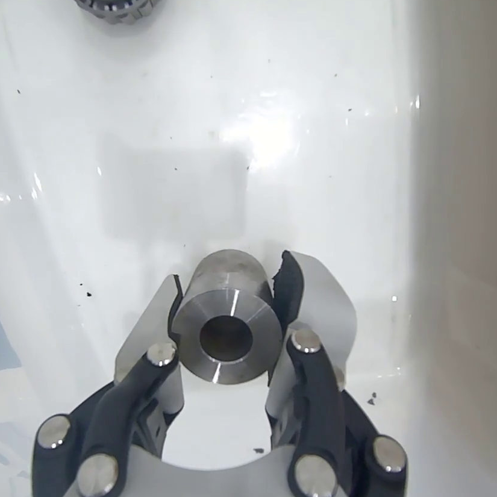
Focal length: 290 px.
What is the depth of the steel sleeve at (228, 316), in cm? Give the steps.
Actual size ~ 3.3 cm
Edge pixels: (175, 331), (271, 306)
Size in the image = sqrt((271 - 175)**2 + (331 - 306)**2) = 99 px
Distance = focal length * actual size / size in the image = 290 * 3.3 / 99 = 9.7 cm
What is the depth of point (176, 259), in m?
0.140
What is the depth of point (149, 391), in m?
0.078
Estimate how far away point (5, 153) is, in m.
0.124
